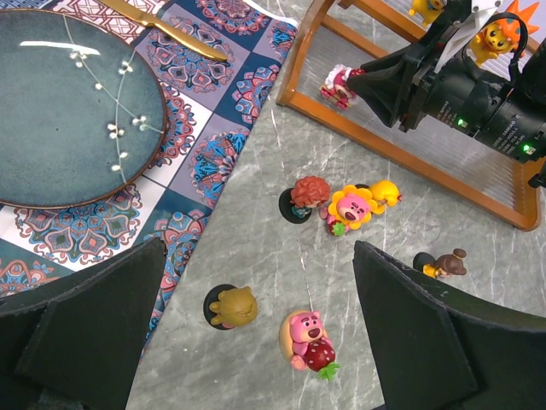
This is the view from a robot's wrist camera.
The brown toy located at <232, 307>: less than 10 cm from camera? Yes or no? no
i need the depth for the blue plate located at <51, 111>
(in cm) Estimated at 33.3 cm.
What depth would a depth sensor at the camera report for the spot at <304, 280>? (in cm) Somewhere near 40.3 cm.
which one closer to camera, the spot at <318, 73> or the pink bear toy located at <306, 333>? The pink bear toy located at <306, 333> is closer to the camera.
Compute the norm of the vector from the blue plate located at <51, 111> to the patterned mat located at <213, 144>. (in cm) ~16.8 cm
